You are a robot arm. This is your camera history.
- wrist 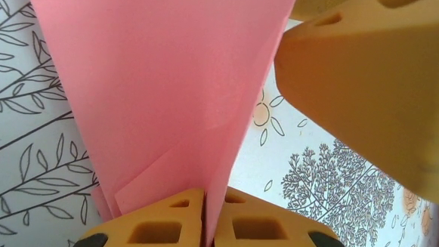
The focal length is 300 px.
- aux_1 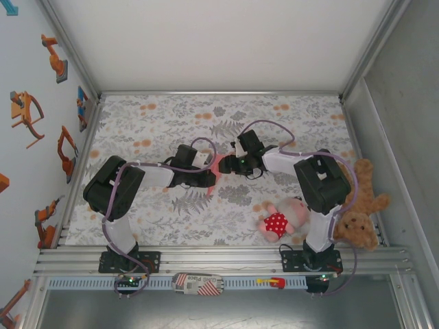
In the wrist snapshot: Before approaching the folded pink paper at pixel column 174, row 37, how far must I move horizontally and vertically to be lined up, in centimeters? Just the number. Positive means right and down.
(-0.9, -4.9)
